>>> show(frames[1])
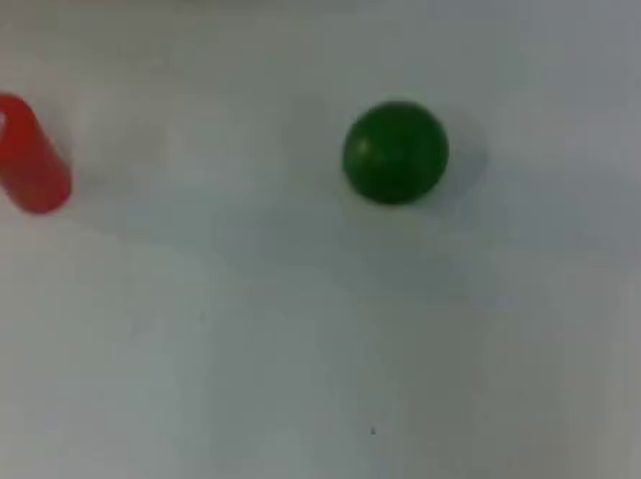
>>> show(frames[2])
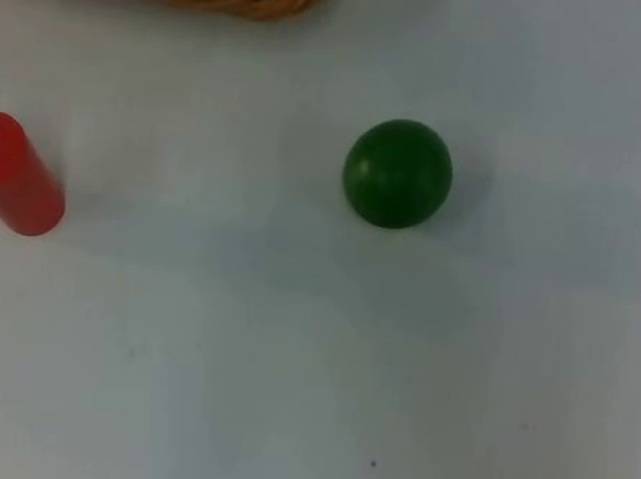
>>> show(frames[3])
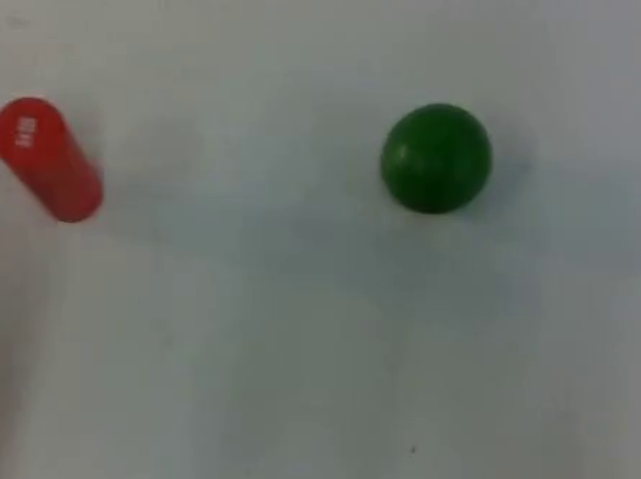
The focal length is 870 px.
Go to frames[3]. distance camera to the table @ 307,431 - 0.366 m
